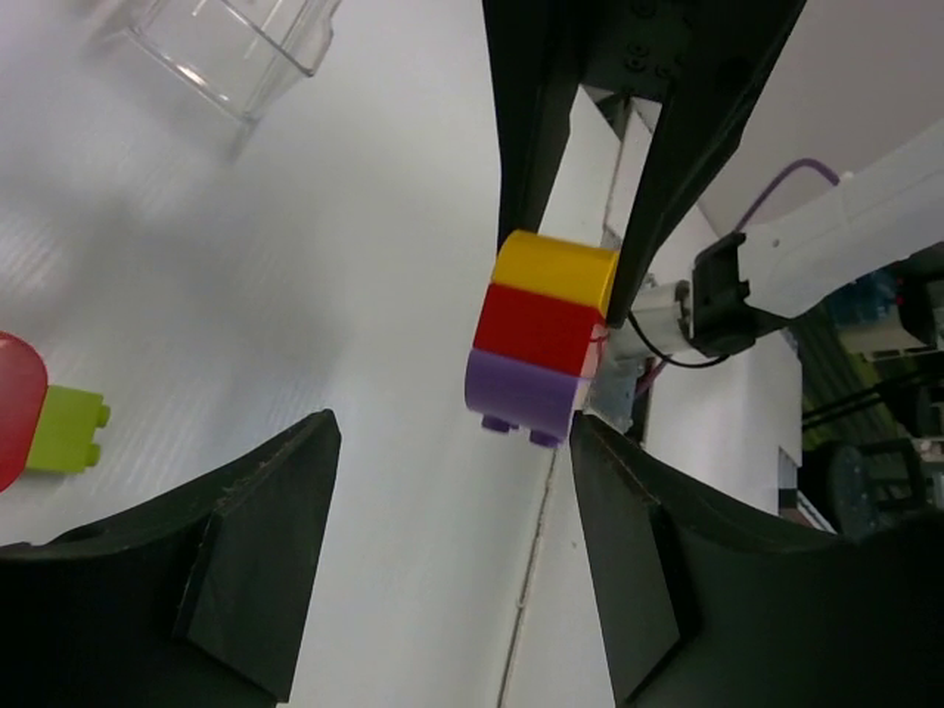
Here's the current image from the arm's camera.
Moving the gripper left: does that take it away from the lime green lego near (64, 449)? Write 1 for yes and 0 for no.
Answer:
0
hey, in this photo is the lime green lego near (64, 449) on the left or right side of the purple block near (512, 391)?
Answer:
left
